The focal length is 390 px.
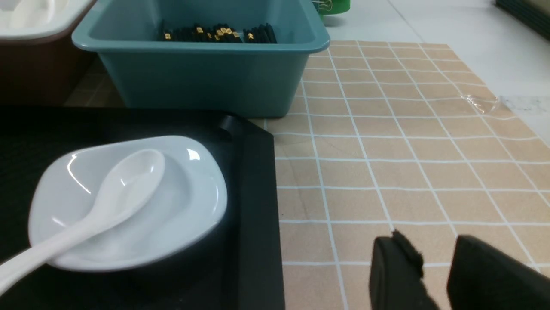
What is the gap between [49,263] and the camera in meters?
0.24

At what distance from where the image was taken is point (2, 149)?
14.08 inches

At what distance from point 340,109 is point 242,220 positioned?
0.23m

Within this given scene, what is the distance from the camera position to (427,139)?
0.41m

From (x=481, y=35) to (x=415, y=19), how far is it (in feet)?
0.39

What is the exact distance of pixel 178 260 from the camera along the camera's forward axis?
0.903 ft

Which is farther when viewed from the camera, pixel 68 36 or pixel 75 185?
pixel 68 36

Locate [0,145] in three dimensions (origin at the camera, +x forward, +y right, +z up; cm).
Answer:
(36.2, -26.2, 1.6)

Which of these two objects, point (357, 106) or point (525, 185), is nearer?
point (525, 185)

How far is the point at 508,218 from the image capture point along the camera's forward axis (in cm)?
32.9

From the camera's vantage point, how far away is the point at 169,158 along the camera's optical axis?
316 millimetres

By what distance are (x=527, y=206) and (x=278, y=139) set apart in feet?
0.77

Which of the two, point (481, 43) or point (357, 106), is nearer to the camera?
point (357, 106)

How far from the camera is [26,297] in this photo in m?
0.25

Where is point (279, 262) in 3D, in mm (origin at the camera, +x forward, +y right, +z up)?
(245, -2, -63)

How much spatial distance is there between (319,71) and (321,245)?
0.979 ft

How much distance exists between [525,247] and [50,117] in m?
0.45

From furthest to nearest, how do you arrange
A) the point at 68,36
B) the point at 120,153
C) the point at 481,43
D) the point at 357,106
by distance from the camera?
the point at 481,43
the point at 357,106
the point at 68,36
the point at 120,153

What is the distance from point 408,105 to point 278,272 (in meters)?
0.31

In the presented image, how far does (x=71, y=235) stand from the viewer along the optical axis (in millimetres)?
249

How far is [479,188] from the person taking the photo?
356 millimetres

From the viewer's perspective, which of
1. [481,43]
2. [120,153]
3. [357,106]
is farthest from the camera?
[481,43]

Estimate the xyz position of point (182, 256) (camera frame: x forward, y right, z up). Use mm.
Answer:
(279, -71, -67)
